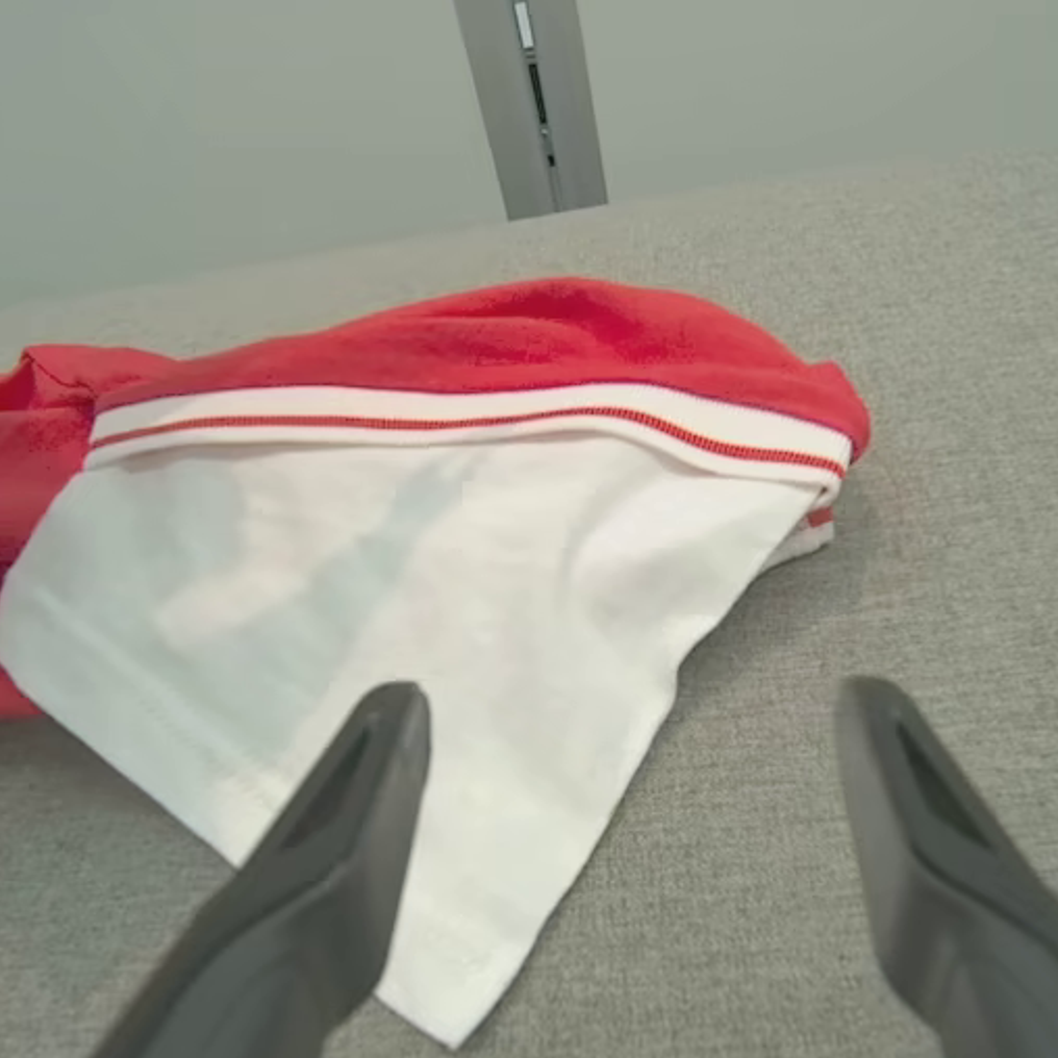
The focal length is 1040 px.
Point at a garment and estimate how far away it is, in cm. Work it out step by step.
Position in the image: (471, 492)
Edges: (202, 837), (597, 284)
Size in pixels = sqrt((597 - 202)^2 + (837 - 284)^2) = 680 px
Actual size: about 13.9 cm
Distance from the camera = focal length * actual size / size in pixels = 1040 * 13.9 / 680 = 21.3 cm
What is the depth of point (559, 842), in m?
0.18
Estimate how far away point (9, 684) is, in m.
0.21
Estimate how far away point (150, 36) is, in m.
0.64
